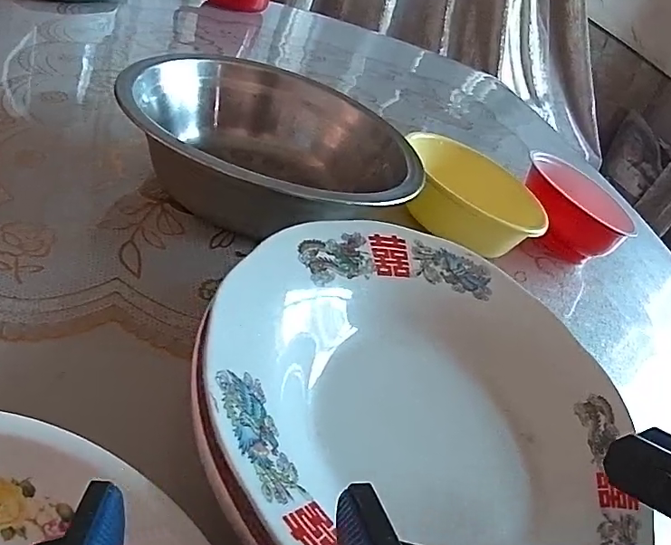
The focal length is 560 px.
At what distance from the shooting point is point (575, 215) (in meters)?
0.408

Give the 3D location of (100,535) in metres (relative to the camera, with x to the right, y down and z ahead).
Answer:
(-0.042, 0.048, 0.087)

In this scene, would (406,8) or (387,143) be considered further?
(406,8)

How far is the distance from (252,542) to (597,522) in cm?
14.3

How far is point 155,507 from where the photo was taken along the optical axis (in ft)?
0.426

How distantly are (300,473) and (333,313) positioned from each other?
0.078 metres

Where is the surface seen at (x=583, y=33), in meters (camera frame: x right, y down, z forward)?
(0.960, -0.909, 1.808)

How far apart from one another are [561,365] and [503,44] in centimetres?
177.2

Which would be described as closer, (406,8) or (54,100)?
(54,100)

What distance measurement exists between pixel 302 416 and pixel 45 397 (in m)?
0.091

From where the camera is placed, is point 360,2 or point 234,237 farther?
point 360,2

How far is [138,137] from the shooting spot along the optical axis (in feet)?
1.087

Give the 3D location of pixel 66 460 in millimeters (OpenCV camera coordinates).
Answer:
(-72, 50, 131)

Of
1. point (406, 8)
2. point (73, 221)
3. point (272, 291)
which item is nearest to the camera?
point (272, 291)

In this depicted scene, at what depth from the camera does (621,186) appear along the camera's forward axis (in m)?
2.450

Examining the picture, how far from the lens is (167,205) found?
0.930 ft

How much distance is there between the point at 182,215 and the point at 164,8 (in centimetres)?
44.9

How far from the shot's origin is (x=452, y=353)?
0.253 m

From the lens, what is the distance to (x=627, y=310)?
434 mm

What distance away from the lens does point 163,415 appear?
0.186m

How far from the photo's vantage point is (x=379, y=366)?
23.0 cm

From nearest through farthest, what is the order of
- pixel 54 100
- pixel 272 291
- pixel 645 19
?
1. pixel 272 291
2. pixel 54 100
3. pixel 645 19

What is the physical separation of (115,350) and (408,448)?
0.119m
